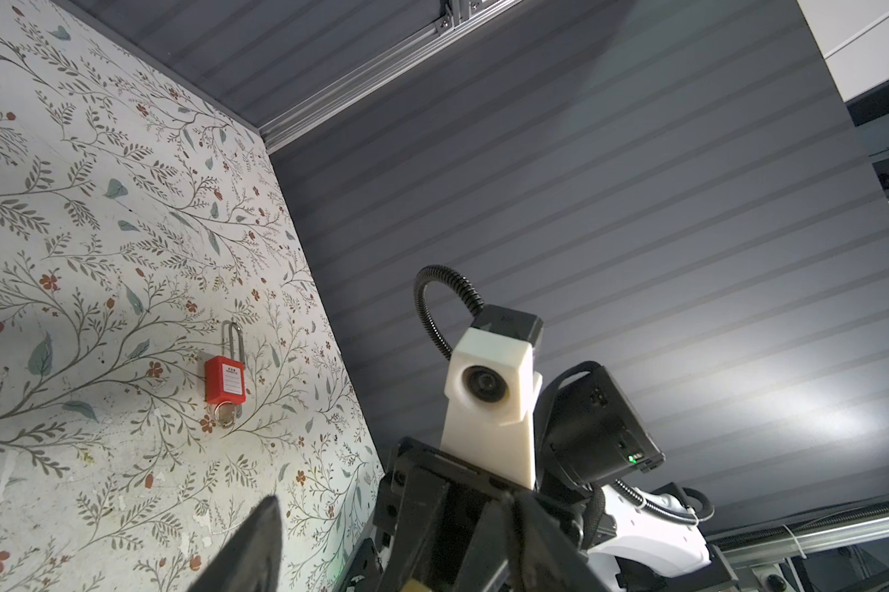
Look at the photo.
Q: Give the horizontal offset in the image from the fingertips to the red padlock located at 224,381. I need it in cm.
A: 18.0 centimeters left to line up with the red padlock located at 224,381.
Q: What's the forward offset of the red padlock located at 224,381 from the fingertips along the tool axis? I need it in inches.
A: 10.5 inches in the pointing direction.
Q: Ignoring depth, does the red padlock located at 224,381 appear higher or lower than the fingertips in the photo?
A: In the photo, the red padlock located at 224,381 appears higher than the fingertips.
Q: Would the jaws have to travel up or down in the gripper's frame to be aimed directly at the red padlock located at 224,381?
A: To aim directly at the red padlock located at 224,381, the end effector must shift, in its own frame, down.
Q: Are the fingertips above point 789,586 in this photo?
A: Yes.
